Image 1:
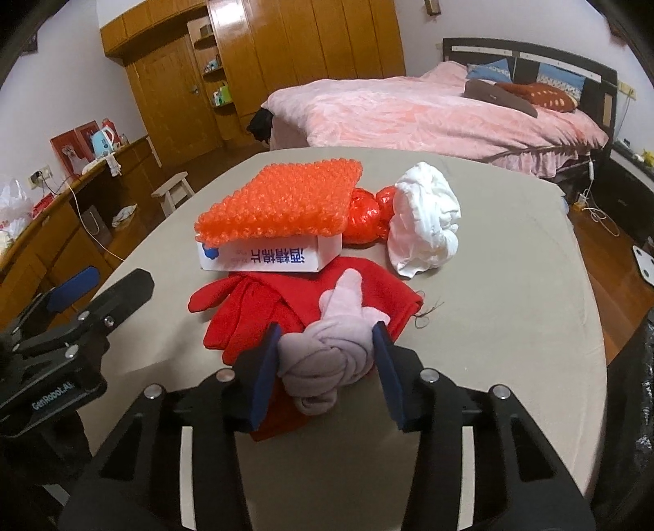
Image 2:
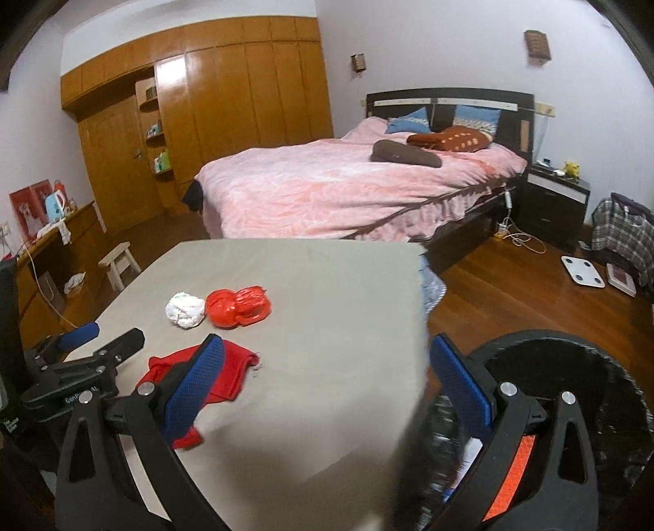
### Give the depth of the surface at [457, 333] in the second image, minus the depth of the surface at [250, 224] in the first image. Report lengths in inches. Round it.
28

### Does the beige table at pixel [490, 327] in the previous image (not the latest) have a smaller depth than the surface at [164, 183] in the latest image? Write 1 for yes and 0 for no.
1

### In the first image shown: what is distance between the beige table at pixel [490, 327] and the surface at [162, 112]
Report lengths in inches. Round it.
151

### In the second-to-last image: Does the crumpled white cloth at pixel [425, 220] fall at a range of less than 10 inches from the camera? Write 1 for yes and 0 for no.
1

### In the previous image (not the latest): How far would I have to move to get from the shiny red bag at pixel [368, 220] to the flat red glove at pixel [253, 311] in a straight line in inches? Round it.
4

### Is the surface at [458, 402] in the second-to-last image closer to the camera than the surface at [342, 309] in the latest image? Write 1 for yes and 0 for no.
1

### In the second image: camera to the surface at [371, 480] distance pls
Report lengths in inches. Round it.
6

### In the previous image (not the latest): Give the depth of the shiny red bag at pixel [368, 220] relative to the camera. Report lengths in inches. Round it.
8

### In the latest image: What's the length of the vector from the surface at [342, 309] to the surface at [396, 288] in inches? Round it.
3

